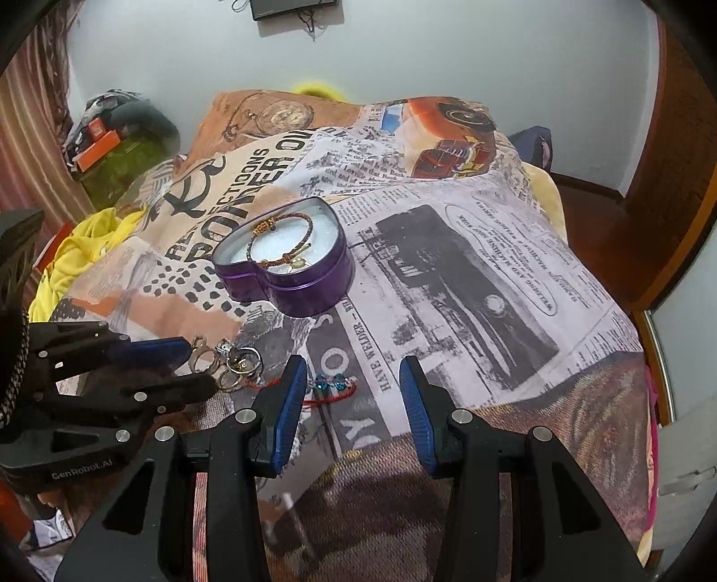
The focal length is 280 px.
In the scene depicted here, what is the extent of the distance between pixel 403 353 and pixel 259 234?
15.0cm

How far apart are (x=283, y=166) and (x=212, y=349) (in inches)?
9.61

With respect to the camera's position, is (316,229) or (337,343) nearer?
(337,343)

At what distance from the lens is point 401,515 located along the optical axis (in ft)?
0.288

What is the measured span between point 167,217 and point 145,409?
10.22 inches

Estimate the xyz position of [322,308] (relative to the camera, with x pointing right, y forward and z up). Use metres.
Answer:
(-0.016, 0.171, -0.007)

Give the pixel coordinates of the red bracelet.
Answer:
[330,387]

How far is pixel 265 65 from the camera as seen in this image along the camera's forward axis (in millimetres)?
973

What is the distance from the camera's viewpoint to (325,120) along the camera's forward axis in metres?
0.519

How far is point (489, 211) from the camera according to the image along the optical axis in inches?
8.78

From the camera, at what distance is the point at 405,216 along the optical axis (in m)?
0.229

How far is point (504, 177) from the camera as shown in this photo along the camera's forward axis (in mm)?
312

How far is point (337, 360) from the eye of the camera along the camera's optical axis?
0.149 meters

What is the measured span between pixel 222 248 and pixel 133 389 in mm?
127

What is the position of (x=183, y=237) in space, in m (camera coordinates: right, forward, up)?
(-0.170, 0.245, 0.060)

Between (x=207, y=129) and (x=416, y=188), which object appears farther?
(x=207, y=129)

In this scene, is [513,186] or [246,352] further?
[513,186]

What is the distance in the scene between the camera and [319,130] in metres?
0.362
